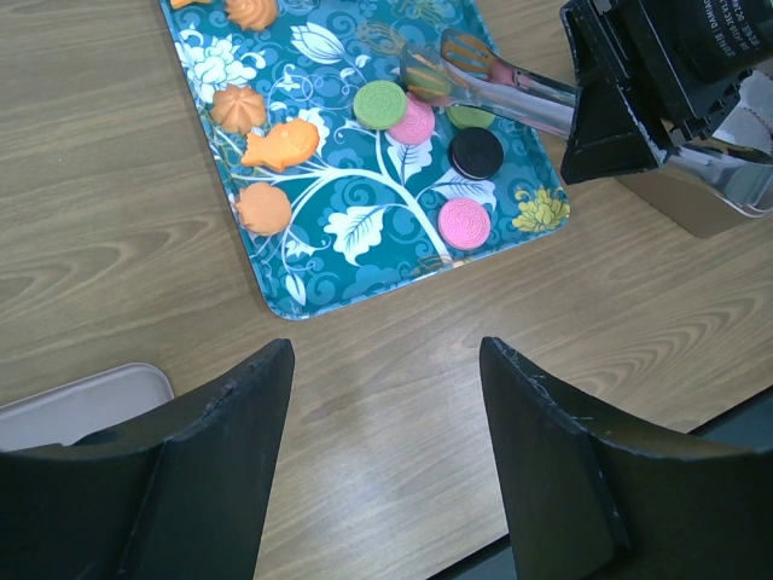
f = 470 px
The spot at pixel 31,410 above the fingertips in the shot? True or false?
False.
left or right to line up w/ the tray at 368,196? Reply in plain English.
Horizontally, the tray at 368,196 is offset from the gripper to the left.
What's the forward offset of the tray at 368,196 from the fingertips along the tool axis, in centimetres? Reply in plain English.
The approach-axis offset between the TCP and the tray at 368,196 is 21.8 cm.
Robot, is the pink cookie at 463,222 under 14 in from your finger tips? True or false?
true
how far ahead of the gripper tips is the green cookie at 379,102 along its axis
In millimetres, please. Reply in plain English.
Along the tool axis, the green cookie at 379,102 sits beyond the tool tip by 284 mm.
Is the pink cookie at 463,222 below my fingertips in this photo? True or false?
False.
